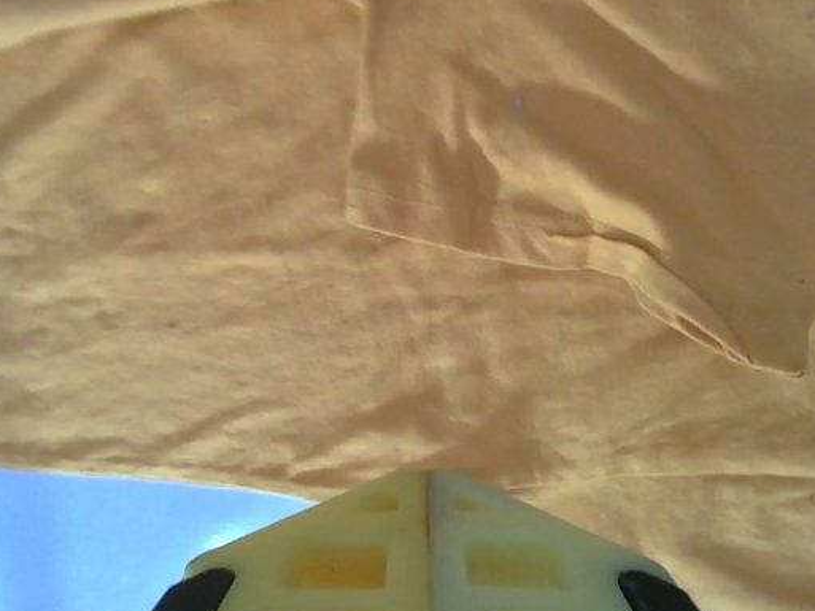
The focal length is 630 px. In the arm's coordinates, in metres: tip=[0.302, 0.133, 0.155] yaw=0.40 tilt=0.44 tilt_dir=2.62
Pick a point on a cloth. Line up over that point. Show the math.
Cloth: pixel (151, 299)
Spot straight below the gripper: (529, 330)
Gap right in the picture ≈ -0.162 m
Gap up in the picture ≈ 0.003 m
Picture right, in the arm's axes = (cos(yaw), sin(yaw)) = (cos(0.40), sin(0.40)) = (0.921, 0.389)
Picture up, in the arm's axes = (-sin(yaw), cos(yaw)) = (-0.389, 0.921)
Move = gap right * picture right + gap up * picture up = -0.162 * (0.921, 0.389) + 0.003 * (-0.389, 0.921) = (-0.150, -0.060) m
Target = tip + move = (0.302, 0.133) + (-0.150, -0.060) = (0.152, 0.073) m
Length of the move = sqrt((-0.150)^2 + (-0.060)^2) = 0.162 m
Lined up before the move (within 0.02 m)? 0.162 >= 0.02, so no
